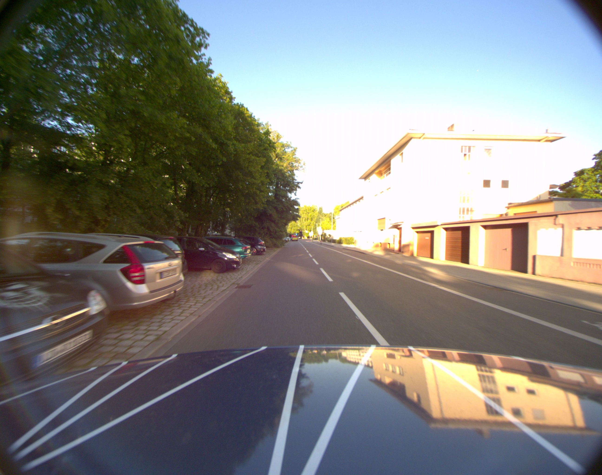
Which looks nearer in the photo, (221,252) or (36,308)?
(36,308)

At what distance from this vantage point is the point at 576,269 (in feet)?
24.7

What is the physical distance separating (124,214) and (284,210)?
19.4 m

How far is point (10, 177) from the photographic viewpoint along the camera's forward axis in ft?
18.5

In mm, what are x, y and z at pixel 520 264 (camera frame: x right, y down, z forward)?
(10097, 1141, 9782)

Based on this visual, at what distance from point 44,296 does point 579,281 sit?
1374 cm

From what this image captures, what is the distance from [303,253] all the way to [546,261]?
51.1 ft

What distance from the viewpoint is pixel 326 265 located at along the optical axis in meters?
12.3

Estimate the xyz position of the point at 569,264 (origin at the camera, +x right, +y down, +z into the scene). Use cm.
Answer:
(976, 89, 772)

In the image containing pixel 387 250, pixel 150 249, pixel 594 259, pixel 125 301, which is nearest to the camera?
pixel 125 301

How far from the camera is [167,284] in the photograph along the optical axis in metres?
4.31

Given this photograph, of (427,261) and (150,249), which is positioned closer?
(150,249)

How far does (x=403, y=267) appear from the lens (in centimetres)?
1333

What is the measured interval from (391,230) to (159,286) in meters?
21.5

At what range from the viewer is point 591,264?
7.20 m

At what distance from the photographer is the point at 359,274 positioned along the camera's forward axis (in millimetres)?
9829

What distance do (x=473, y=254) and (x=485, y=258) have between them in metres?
0.52

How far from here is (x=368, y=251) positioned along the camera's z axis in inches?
983

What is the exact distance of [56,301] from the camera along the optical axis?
252 cm

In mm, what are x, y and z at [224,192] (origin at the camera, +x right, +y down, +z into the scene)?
(-5955, -3661, 16266)

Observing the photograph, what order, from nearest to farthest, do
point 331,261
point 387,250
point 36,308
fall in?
point 36,308, point 331,261, point 387,250

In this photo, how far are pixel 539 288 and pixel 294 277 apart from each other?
896cm

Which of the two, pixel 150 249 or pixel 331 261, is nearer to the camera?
pixel 150 249
